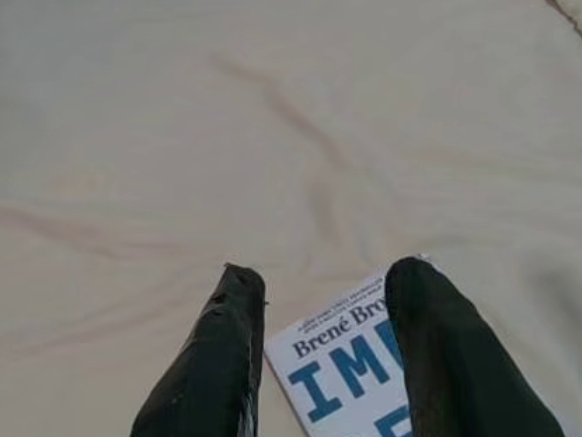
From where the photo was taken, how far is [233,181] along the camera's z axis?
54.8cm

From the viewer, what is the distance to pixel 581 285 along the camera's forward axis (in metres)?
0.452

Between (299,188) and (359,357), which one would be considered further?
(299,188)

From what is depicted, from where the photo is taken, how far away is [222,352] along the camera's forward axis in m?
0.076

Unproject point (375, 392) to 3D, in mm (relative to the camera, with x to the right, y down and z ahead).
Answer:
(58, 121, 390)

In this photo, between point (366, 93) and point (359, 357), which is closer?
point (359, 357)

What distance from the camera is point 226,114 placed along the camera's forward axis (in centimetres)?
61.5

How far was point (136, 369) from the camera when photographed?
42.5cm

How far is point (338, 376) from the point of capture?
1.322ft

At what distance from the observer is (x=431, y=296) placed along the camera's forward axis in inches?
3.55

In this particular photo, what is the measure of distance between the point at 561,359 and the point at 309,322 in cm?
18.4

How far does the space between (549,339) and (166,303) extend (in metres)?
0.297

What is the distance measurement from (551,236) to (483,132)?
0.138 m

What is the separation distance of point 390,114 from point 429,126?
44mm

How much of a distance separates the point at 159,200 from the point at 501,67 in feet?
1.325

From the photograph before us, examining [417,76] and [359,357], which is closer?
[359,357]

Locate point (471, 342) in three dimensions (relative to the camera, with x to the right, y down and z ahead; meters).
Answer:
(0.025, 0.017, 0.078)

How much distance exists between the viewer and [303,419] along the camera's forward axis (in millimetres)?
390

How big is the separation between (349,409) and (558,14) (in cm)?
56.6

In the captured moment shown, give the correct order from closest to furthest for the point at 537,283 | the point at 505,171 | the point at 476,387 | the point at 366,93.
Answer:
the point at 476,387
the point at 537,283
the point at 505,171
the point at 366,93

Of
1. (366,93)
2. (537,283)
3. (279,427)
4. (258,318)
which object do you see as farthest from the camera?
(366,93)

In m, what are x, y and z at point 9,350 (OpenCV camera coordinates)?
(-0.224, 0.106, 0.437)

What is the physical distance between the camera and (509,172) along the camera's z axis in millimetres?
535
